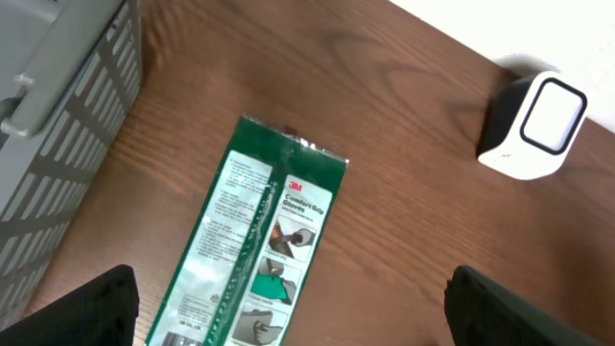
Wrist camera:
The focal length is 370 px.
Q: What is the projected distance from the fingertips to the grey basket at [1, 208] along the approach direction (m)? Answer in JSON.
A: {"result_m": 0.059}
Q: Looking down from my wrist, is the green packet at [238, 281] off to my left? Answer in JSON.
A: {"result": true}
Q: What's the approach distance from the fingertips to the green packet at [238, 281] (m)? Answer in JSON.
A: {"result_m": 0.224}
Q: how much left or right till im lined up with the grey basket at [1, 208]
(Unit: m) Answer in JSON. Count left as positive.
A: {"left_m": 0.122}
